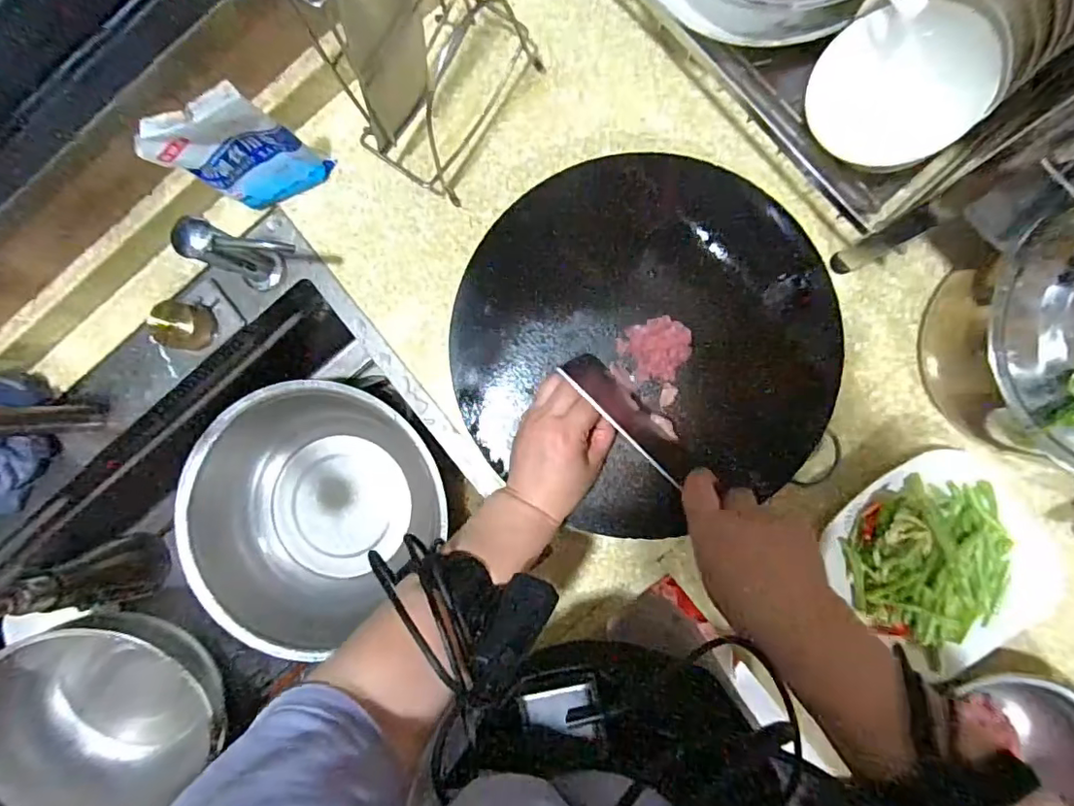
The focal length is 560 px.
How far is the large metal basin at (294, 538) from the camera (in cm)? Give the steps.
Endpoints: (398, 413), (206, 612)
Actual size ≈ 36.8 cm
Apparent size = sqrt((398 - 206)^2 + (612 - 413)^2) = 277 px
Distance = focal length * actual size / apparent size = 560 * 36.8 / 277 = 74.4 cm
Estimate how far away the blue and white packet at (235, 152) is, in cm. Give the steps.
Endpoints: (160, 113), (319, 185)
Actual size ≈ 15.8 cm
Apparent size = sqrt((319 - 160)^2 + (185 - 113)^2) = 175 px
Distance = focal length * actual size / apparent size = 560 * 15.8 / 175 = 50.6 cm
